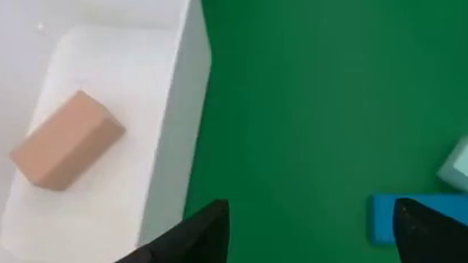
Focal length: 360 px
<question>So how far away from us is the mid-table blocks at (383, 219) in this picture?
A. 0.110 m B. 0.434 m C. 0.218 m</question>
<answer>C</answer>
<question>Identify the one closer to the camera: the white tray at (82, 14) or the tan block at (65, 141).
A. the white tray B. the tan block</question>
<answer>B</answer>
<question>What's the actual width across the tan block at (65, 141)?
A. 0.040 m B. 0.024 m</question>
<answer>A</answer>
